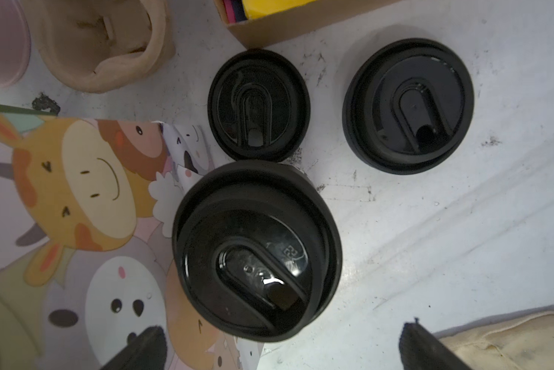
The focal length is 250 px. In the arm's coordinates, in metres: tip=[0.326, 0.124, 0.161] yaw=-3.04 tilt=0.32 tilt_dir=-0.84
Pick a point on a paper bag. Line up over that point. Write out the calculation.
Paper bag: pixel (43, 210)
Going straight down, the gripper lands at: (287, 298)
Offset right in the picture: about -0.083 m
Offset up in the picture: about 0.046 m
Picture right, in the arm's axes = (cos(yaw), sin(yaw)) = (cos(-3.04), sin(-3.04)) = (-0.995, -0.101)
Picture up, in the arm's axes = (-sin(yaw), cos(yaw)) = (0.101, -0.995)
Move = offset right * picture right + offset up * picture up = -0.083 * (-0.995, -0.101) + 0.046 * (0.101, -0.995) = (0.087, -0.037) m
New position = tip + move = (0.326, 0.124) + (0.087, -0.037) = (0.413, 0.087) m
Distance to move = sqrt(0.087^2 + (-0.037)^2) = 0.095 m
Lined up before moving (within 0.02 m)? 0.095 >= 0.02, so no
